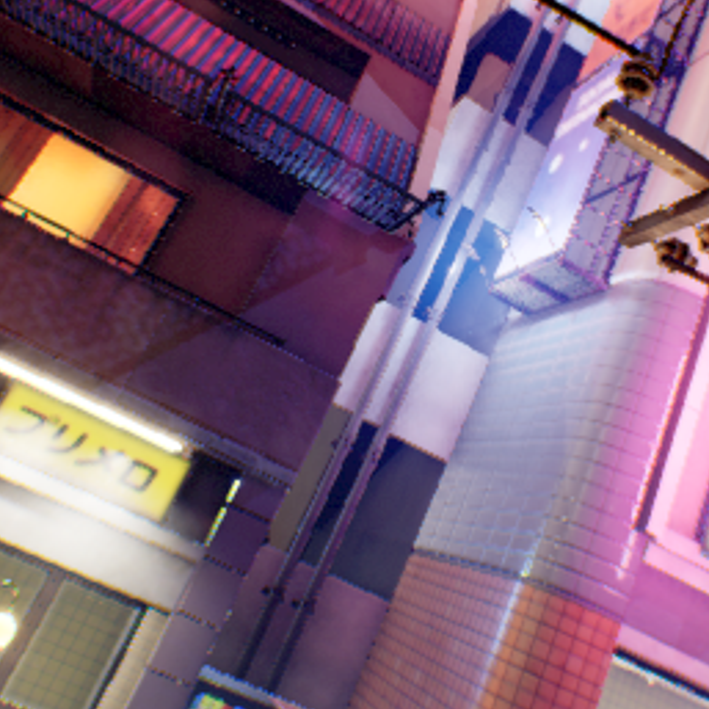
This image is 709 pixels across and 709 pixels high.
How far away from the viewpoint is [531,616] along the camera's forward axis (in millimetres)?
11602

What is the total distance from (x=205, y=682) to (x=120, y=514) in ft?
7.36

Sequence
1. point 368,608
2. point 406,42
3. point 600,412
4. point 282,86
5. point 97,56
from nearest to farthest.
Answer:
point 97,56 → point 282,86 → point 600,412 → point 406,42 → point 368,608

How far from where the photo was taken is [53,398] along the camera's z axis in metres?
10.0

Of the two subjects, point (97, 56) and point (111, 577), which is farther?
point (111, 577)

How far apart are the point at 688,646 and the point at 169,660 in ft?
21.3

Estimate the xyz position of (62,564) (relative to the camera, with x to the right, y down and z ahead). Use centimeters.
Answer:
(-296, 207, 1000)

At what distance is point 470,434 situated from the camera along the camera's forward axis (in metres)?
16.0

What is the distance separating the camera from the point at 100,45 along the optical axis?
9742mm

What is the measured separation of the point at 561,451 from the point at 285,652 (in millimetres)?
5643

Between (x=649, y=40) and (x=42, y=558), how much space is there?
1193 cm

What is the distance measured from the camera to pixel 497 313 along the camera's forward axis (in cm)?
1762

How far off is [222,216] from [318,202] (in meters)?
1.53

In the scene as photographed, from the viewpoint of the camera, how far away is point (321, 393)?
9867mm

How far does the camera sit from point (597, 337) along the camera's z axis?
13.0 m

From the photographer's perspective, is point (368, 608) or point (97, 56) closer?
point (97, 56)

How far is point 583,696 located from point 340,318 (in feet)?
18.2

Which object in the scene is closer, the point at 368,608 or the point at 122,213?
the point at 122,213

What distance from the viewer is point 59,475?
9.98 m

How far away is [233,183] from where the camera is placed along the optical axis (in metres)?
11.2

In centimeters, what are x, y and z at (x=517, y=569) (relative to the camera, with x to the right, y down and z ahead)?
(223, 279, 1217)

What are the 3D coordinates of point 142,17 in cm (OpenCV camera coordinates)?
(-251, -405, 1039)

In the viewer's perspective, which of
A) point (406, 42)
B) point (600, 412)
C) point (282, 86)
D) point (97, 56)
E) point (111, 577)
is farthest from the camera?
point (406, 42)
